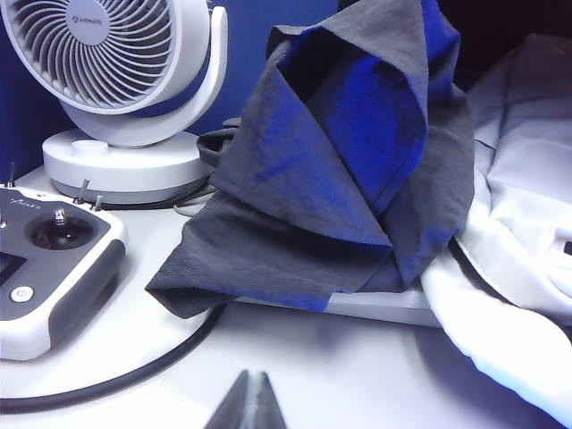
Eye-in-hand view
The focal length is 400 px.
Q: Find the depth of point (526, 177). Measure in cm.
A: Its depth is about 36.0 centimeters.
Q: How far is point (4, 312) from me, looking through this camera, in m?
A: I'd say 0.251 meters.
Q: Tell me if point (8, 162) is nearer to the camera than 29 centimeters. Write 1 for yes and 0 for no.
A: 0
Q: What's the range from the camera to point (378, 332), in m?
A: It's roughly 0.348 meters from the lens.
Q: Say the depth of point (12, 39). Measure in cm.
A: I'd say 42.0 centimeters.
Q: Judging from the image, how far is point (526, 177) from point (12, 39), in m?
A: 0.523 meters
